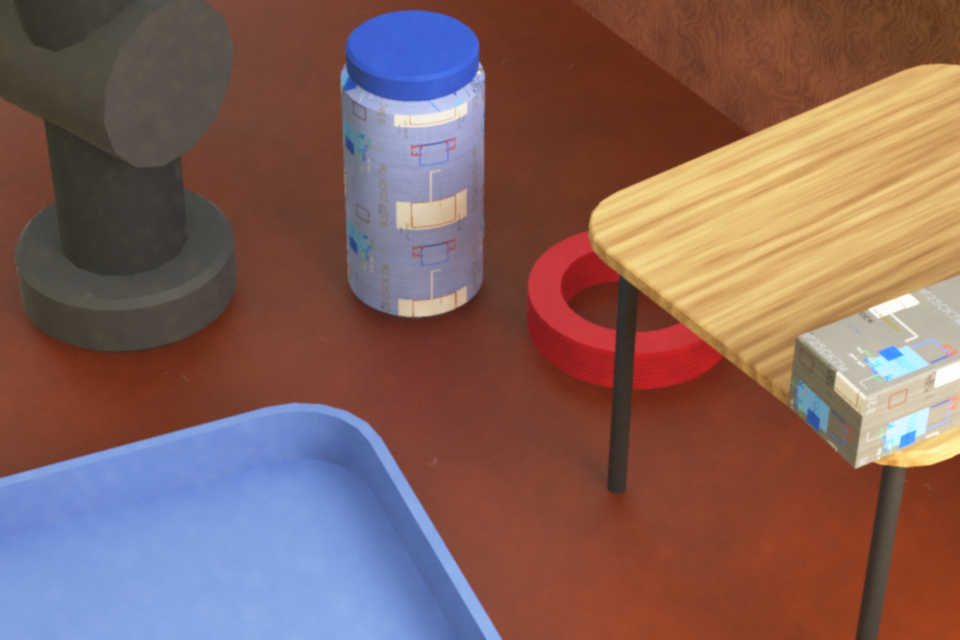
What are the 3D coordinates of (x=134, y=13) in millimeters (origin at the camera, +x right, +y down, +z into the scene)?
(-166, -147, 1060)

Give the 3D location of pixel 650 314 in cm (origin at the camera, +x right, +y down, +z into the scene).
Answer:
(9.2, -0.3, 119.3)

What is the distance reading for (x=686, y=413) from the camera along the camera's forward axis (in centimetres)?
112.8

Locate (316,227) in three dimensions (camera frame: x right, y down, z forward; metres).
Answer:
(-0.093, -0.052, 1.254)

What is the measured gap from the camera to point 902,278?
95.1 centimetres

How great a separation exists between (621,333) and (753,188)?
0.090 meters

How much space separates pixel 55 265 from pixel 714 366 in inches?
13.81

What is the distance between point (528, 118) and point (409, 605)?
41.9cm

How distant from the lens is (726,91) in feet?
4.873

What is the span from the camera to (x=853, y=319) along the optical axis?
86.9 cm

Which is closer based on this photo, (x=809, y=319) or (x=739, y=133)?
(x=809, y=319)

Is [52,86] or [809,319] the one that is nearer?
[809,319]

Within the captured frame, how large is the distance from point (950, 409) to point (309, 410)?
341mm

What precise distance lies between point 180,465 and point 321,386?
0.104 m

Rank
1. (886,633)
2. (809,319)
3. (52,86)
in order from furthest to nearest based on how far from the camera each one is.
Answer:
(52,86), (886,633), (809,319)

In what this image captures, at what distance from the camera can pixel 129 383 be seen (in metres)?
1.144

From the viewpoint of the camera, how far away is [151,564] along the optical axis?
1.036 m

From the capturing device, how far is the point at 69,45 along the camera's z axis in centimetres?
106.7

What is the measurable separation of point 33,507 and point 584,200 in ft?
1.277

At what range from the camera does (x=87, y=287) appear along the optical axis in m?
1.151

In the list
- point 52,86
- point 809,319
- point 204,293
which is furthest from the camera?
point 204,293

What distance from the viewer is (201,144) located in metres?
1.320

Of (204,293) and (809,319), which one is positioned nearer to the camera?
(809,319)
